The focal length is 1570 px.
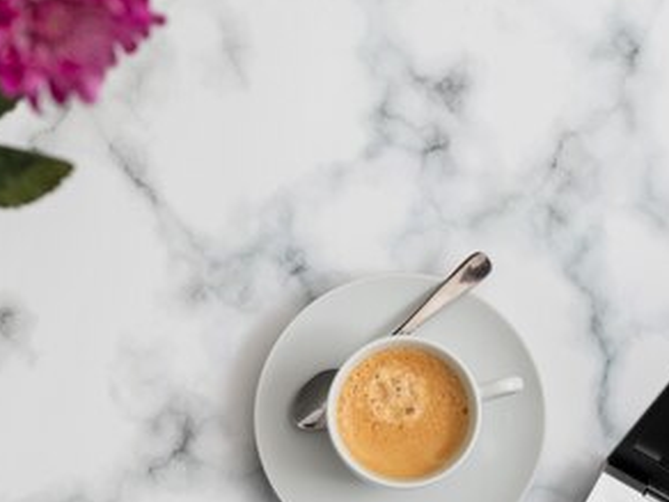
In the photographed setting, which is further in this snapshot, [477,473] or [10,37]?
[477,473]

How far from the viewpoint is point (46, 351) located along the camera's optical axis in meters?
0.90

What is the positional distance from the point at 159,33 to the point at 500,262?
0.80 feet

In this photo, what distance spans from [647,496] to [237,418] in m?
0.23

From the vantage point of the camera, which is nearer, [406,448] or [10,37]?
[10,37]

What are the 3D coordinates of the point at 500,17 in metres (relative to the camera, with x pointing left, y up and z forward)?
(-0.10, 0.14, 0.96)

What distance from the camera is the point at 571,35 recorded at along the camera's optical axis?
3.17 feet

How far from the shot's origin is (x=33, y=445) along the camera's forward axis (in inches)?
35.1

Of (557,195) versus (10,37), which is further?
(557,195)

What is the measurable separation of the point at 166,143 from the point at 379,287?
0.15 m

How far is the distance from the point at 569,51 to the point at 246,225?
22 cm

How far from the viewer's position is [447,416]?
0.87 meters

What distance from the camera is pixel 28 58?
583 mm

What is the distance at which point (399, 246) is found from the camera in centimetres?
93

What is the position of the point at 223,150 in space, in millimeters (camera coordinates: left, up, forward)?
(66, 60, 934)

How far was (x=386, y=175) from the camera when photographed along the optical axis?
37.1 inches

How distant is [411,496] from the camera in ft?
2.92

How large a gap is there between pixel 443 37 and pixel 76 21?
41cm

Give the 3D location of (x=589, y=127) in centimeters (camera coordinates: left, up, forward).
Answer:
(-15, 7, 96)

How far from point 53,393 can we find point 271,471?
0.13m

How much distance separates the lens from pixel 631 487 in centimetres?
89
